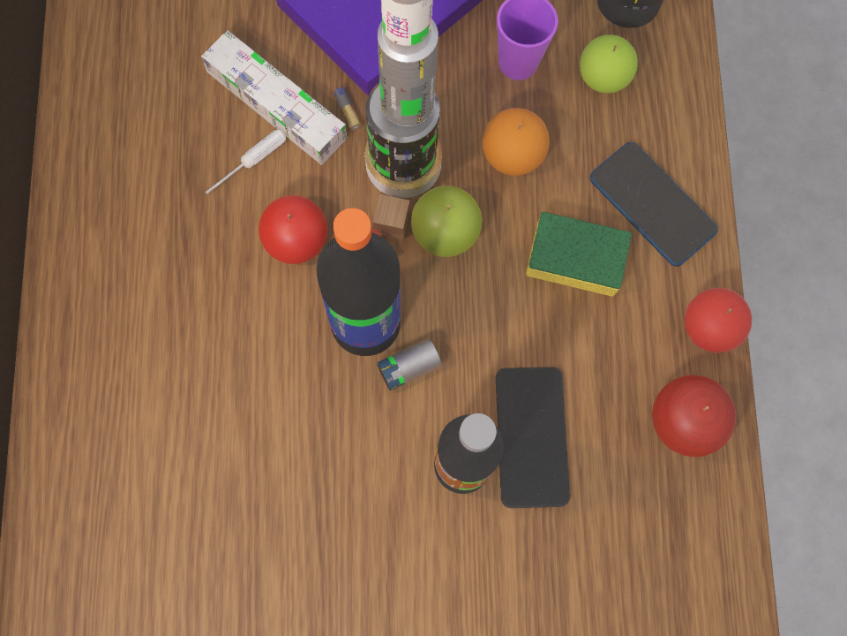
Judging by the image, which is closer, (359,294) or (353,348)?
(359,294)

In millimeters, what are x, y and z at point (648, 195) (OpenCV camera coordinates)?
(251, -137, 1142)

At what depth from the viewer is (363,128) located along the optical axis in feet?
3.823

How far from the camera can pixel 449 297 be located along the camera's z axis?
3.659 ft

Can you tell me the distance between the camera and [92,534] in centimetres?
104.3

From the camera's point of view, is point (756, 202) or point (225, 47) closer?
point (225, 47)

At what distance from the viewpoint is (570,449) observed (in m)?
1.074

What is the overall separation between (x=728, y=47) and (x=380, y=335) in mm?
1178

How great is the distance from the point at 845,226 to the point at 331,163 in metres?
1.071

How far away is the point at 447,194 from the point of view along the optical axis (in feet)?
3.524

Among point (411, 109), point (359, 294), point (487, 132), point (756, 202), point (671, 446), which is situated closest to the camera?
point (359, 294)

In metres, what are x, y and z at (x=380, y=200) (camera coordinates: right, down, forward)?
(-0.046, -0.127, 1.107)

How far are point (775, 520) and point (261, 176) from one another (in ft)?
3.417

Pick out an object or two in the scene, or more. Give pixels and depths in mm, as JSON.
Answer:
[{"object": "battery", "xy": [348, 109], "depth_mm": 1156}, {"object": "cup", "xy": [526, 30], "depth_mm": 1166}]

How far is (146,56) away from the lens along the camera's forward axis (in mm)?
1184

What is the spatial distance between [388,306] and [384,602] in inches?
12.15

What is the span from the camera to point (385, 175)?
1101mm

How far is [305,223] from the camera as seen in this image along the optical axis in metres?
1.065
